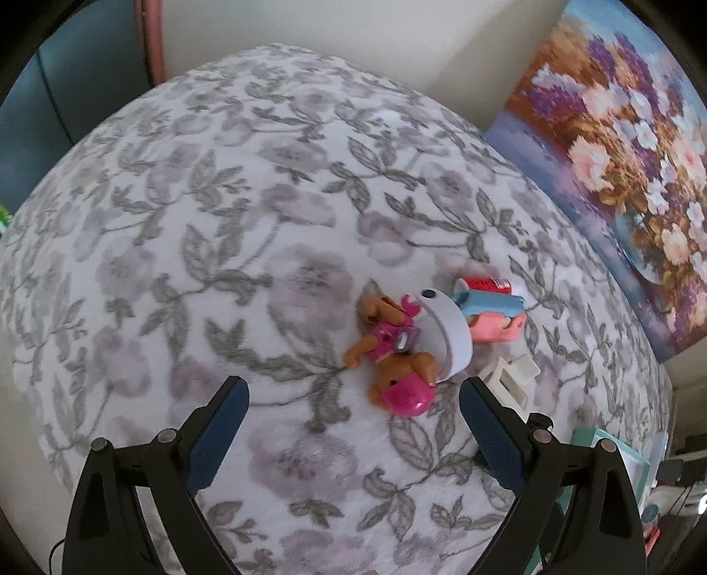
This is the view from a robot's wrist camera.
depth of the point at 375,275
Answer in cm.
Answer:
20.4cm
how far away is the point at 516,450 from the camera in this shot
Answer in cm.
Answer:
6.0cm
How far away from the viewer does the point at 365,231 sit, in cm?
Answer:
21.9cm
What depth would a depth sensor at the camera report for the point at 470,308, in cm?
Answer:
17.7cm
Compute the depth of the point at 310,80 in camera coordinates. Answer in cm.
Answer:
30.3cm
